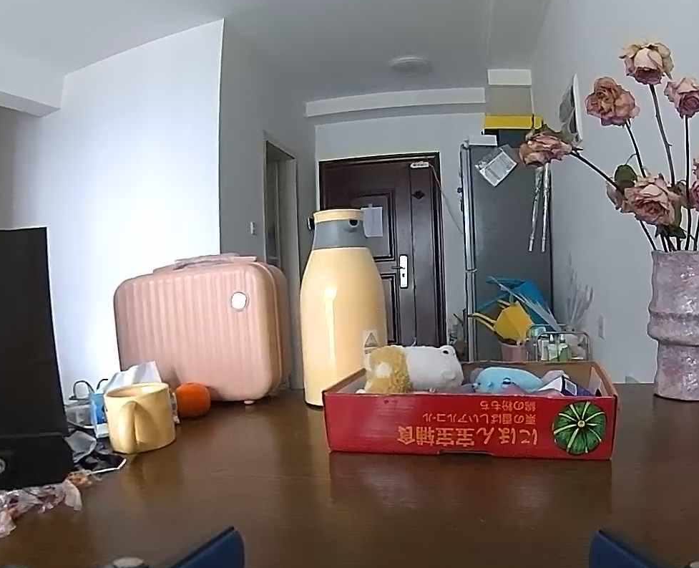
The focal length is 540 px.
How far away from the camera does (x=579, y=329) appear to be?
250.4 centimetres

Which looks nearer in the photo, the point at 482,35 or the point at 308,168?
the point at 482,35

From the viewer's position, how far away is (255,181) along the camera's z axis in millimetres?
3816

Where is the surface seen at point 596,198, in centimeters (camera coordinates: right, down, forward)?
(103.9, -40.8, 211.8)

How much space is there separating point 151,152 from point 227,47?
2.756 feet

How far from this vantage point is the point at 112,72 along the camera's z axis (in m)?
3.353

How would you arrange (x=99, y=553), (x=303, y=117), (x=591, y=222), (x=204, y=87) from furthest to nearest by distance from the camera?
1. (x=303, y=117)
2. (x=204, y=87)
3. (x=591, y=222)
4. (x=99, y=553)

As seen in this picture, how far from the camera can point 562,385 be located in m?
0.564

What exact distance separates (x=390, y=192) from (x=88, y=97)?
2.975m

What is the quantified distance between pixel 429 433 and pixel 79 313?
3.457 meters

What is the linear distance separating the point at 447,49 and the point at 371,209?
1.888 m

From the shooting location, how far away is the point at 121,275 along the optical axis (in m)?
3.310

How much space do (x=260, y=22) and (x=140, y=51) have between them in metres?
0.849

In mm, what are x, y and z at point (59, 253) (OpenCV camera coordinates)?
(-2079, -316, 3430)

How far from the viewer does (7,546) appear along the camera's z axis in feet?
1.225

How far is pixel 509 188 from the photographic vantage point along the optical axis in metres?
3.314

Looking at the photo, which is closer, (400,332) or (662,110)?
(662,110)

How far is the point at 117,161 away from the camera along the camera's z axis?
332.4 centimetres

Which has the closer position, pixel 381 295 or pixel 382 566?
pixel 382 566

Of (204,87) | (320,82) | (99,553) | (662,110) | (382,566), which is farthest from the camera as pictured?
(320,82)

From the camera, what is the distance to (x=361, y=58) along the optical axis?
13.252ft

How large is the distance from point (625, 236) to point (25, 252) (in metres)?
1.770

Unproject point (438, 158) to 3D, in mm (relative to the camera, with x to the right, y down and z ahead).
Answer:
(831, -1250, 5105)
